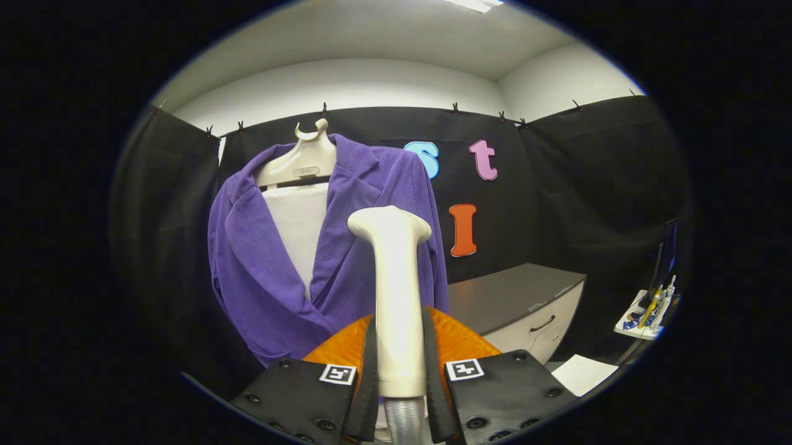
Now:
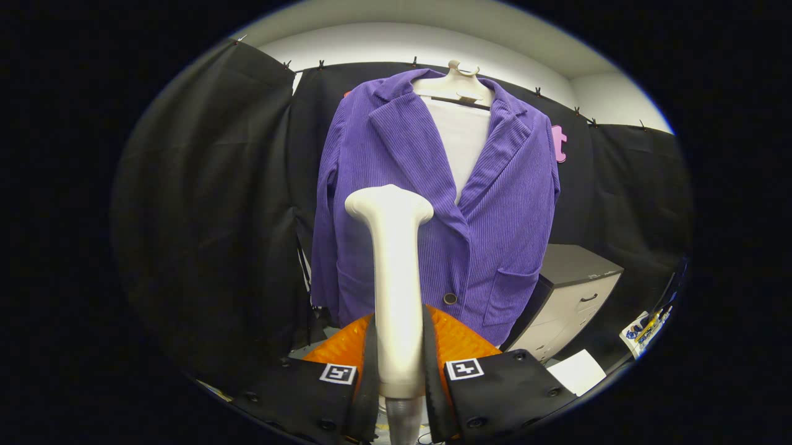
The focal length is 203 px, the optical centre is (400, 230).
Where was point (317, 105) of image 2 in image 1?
hidden
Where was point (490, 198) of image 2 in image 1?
[338, 287]
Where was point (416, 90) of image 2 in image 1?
[261, 181]
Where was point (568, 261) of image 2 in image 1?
[505, 296]
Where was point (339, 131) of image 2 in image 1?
[213, 241]
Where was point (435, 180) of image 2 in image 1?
[281, 279]
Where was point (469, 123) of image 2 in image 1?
[307, 208]
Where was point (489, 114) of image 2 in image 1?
[327, 188]
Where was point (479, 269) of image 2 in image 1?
hidden
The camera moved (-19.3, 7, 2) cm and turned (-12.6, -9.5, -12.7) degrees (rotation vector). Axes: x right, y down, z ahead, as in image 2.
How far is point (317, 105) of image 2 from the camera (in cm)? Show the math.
Match in image 1: hidden, so can't triangulate
Depth by eye ≈ 82.2 cm
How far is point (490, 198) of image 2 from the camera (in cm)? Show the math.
Match in image 1: (338, 287)
Lens distortion: too large to triangulate
Depth by eye ≈ 27.8 cm
